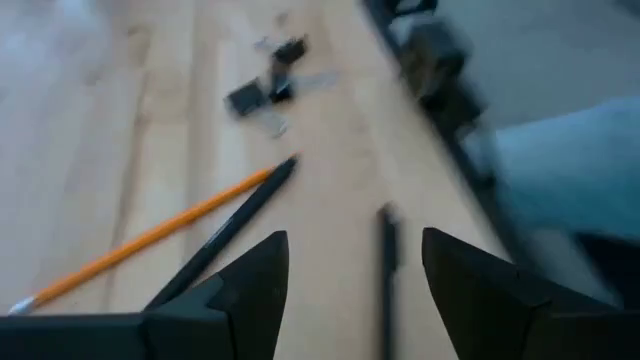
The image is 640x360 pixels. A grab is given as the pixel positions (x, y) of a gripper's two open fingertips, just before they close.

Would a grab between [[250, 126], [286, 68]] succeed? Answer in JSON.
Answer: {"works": false, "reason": "slips"}

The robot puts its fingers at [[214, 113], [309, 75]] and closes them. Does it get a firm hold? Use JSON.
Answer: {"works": true}

